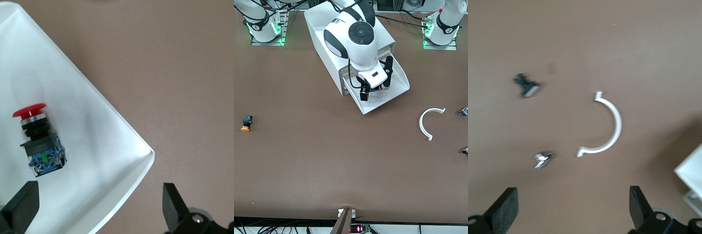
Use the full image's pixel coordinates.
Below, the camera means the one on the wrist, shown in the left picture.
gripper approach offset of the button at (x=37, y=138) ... 75 mm
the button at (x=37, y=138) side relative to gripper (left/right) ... left
